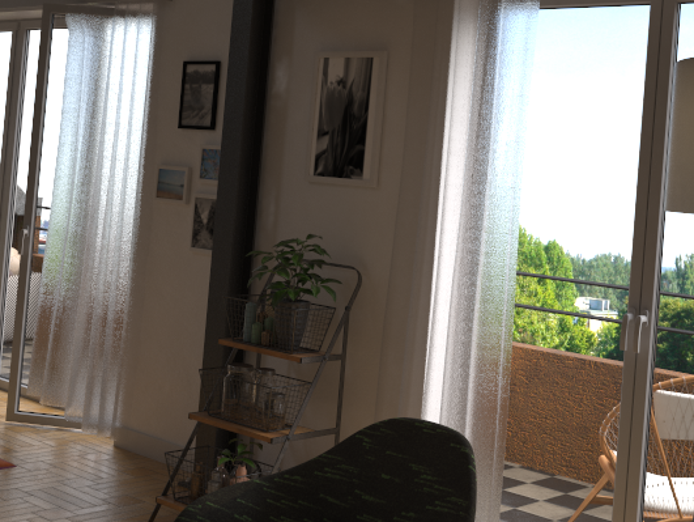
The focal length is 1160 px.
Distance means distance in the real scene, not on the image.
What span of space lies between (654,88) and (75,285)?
3.30 m

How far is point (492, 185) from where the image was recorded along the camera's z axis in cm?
437

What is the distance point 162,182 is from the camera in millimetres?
5790

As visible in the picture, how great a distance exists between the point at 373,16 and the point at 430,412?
167 centimetres

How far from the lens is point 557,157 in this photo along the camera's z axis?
178 inches

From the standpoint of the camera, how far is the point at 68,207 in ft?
20.3

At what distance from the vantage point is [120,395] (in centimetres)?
591

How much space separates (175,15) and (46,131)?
104 centimetres

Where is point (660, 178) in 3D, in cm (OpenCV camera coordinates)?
(115, -30, 420)

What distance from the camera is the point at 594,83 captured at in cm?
440

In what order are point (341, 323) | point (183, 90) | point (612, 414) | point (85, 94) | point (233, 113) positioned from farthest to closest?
point (85, 94) > point (183, 90) > point (233, 113) > point (341, 323) > point (612, 414)

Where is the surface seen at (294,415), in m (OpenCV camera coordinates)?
(-0.23, 0.67, 5.18)

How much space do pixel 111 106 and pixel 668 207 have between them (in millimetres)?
4405

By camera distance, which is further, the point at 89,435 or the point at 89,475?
the point at 89,435

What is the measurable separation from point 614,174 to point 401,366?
116cm

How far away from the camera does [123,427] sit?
5928 millimetres

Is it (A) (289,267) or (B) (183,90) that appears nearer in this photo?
(A) (289,267)

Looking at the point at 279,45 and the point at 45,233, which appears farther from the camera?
the point at 45,233

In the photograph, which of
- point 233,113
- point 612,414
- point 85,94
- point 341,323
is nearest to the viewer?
point 612,414

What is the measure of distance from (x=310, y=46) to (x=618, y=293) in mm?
1784

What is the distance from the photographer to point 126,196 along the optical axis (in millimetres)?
5929

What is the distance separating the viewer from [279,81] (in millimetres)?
5256

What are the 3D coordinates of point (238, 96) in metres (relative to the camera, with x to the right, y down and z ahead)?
(-0.49, -0.74, 5.19)
